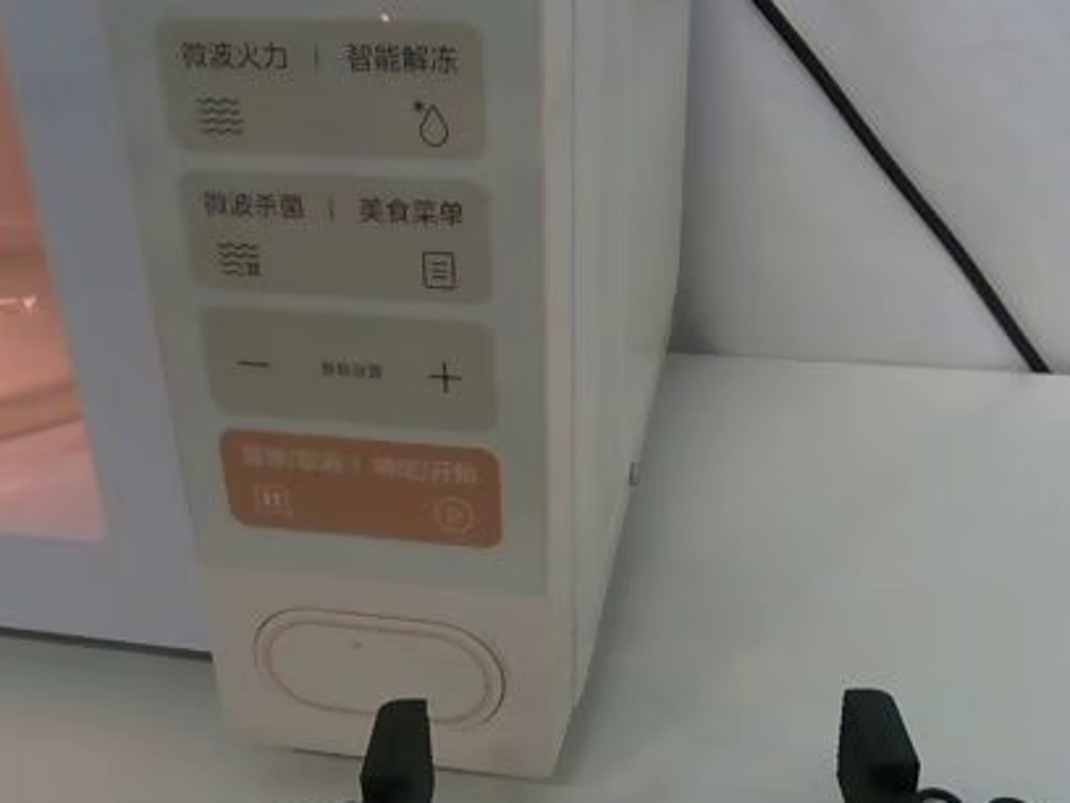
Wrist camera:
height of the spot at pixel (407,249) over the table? 0.142m
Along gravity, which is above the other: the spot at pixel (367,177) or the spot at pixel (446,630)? the spot at pixel (367,177)
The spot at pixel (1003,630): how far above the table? 0.000m
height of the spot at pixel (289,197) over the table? 0.151m
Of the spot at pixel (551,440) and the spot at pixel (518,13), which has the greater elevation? the spot at pixel (518,13)
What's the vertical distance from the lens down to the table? 0.203m
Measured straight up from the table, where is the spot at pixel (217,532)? 0.077m
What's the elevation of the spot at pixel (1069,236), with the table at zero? 0.065m
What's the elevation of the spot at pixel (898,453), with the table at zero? 0.000m
